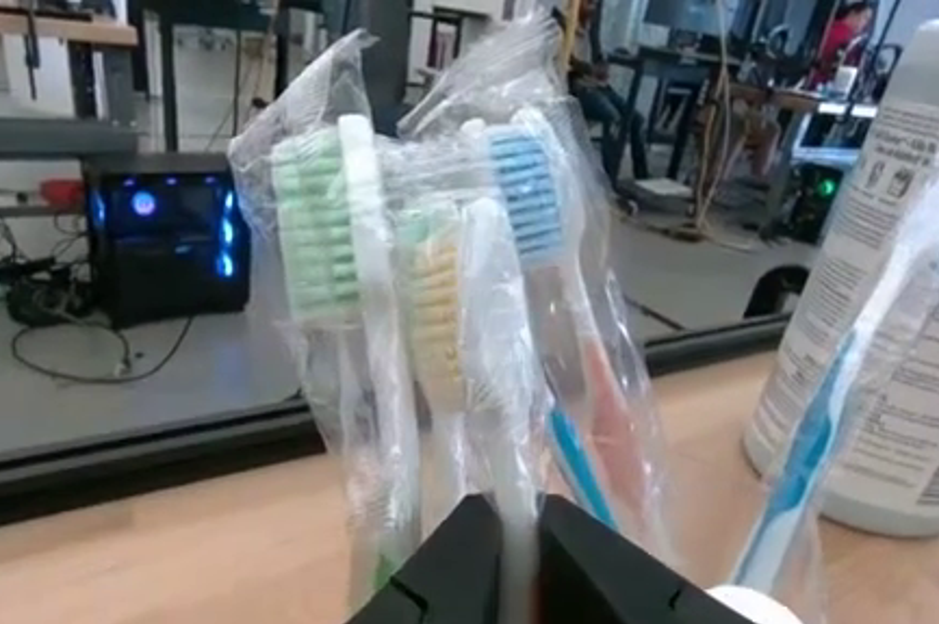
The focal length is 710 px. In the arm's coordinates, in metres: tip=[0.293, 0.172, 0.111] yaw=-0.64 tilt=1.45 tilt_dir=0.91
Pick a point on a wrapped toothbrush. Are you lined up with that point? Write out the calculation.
Wrapped toothbrush: pixel (473, 326)
Going straight down, the gripper lands at: (510, 519)
Gap right in the picture ~ -0.010 m
Gap up in the picture ~ 0.012 m
Picture right, in the arm's axes = (cos(yaw), sin(yaw)) = (cos(-0.64), sin(-0.64)) = (0.802, -0.597)
Picture up, in the arm's axes = (-sin(yaw), cos(yaw)) = (0.597, 0.802)
Move = gap right * picture right + gap up * picture up = -0.010 * (0.802, -0.597) + 0.012 * (0.597, 0.802) = (-0.001, 0.016) m
Target = tip + move = (0.293, 0.172) + (-0.001, 0.016) = (0.292, 0.188) m
Length of the move = sqrt((-0.001)**2 + 0.016**2) = 0.016 m
Lined up (within 0.02 m)? 0.016 < 0.02, so yes
